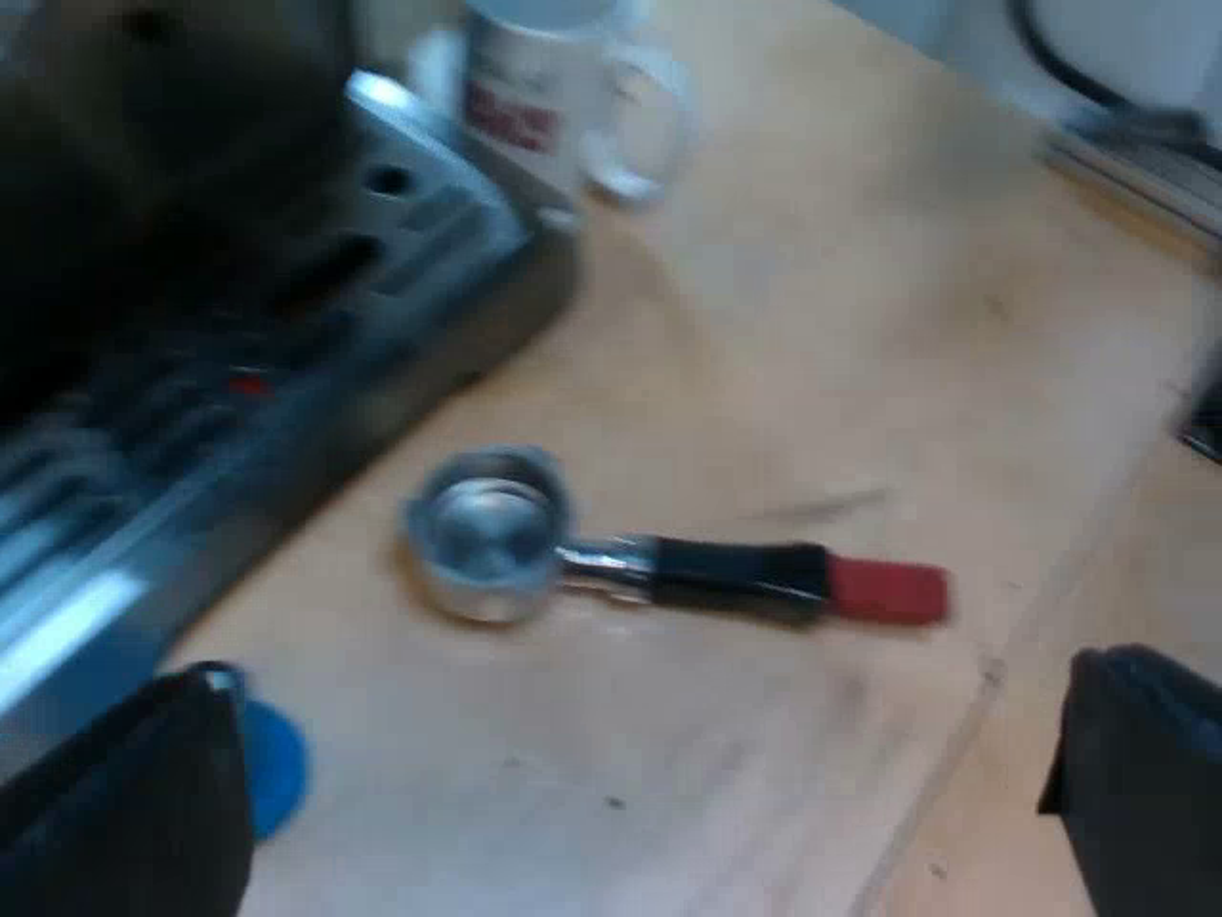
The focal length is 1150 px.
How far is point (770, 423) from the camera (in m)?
0.51
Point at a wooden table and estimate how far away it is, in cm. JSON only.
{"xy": [802, 344], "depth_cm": 54.0}
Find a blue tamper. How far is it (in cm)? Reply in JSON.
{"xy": [273, 768], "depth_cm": 37.7}
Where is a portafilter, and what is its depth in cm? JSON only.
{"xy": [497, 539], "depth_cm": 43.8}
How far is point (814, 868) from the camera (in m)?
0.40
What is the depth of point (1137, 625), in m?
0.48
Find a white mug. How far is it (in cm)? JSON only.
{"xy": [554, 96], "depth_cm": 51.2}
